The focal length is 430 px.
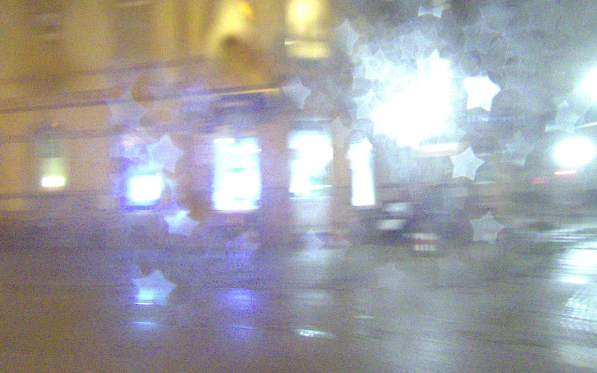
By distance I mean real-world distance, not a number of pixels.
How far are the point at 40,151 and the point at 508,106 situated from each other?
14774mm

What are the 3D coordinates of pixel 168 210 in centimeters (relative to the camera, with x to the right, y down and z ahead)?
(-392, 73, 1355)

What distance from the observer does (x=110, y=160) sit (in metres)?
14.3

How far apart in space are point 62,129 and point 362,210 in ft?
33.3

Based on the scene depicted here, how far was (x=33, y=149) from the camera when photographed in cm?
1536

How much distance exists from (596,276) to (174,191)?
36.4ft

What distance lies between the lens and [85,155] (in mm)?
14652

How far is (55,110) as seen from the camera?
15.0 metres

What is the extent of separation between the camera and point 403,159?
17368 millimetres

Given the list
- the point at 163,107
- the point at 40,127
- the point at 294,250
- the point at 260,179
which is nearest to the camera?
the point at 294,250

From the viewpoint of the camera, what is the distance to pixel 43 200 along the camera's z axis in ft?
49.3

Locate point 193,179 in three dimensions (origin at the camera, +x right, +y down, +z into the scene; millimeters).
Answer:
(-3105, -194, 13181)

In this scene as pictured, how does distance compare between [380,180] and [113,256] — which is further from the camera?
[380,180]

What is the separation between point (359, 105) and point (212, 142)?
490 cm

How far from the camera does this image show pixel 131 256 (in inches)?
481

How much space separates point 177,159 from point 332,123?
4.87 meters

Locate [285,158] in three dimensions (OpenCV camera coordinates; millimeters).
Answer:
(-339, -769, 12411)

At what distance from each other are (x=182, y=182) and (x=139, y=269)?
3.87 m

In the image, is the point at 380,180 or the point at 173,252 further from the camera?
the point at 380,180

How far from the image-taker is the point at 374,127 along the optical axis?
1480 centimetres

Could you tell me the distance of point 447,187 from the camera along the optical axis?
61.7ft

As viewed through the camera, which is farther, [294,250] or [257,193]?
[257,193]

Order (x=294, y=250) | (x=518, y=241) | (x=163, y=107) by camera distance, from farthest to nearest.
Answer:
(x=163, y=107), (x=294, y=250), (x=518, y=241)
